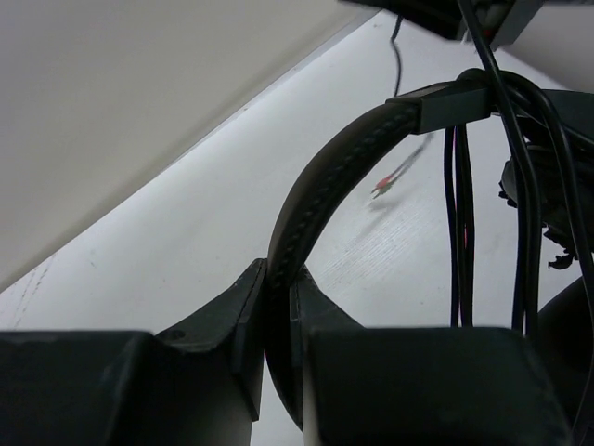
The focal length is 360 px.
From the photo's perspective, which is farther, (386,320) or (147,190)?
(147,190)

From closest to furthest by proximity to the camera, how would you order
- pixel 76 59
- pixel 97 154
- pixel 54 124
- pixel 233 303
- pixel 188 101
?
1. pixel 233 303
2. pixel 76 59
3. pixel 54 124
4. pixel 97 154
5. pixel 188 101

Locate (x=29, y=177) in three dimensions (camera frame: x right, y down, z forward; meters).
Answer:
(-0.381, -0.071, 0.506)

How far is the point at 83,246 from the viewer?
2.024 feet

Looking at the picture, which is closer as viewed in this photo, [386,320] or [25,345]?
[25,345]

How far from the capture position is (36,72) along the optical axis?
16.60 inches

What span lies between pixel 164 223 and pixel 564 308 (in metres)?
0.572

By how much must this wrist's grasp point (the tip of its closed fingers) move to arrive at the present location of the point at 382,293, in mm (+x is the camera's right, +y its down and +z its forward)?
(129, 79, 386)

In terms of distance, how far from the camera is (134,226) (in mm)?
620

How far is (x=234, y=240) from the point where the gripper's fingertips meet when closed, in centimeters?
45.3

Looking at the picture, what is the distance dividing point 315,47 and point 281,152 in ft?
0.806

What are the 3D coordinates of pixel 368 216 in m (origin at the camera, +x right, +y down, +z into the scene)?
(0.109, -0.018, 0.579)

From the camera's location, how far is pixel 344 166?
10.6cm

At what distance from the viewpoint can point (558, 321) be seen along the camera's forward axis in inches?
6.60

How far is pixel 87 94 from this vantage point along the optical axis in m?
0.479

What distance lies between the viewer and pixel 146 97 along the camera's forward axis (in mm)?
545

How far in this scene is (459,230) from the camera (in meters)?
0.146

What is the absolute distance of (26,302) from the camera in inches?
23.36

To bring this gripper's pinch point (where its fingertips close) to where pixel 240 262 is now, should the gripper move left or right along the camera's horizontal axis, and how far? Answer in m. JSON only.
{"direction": "left", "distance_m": 0.087}

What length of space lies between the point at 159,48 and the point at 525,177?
0.531 m

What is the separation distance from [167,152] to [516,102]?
2.081ft

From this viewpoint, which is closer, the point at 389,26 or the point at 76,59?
the point at 76,59

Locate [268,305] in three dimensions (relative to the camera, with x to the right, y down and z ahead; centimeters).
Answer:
(-0.9, 2.4, 11.2)

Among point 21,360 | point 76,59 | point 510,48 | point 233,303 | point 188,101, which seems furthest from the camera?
point 510,48

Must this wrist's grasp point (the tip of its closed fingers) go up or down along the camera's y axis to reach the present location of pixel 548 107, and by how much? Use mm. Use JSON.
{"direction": "up", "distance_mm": 51}

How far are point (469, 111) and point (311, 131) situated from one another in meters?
0.554

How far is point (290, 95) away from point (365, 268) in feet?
1.171
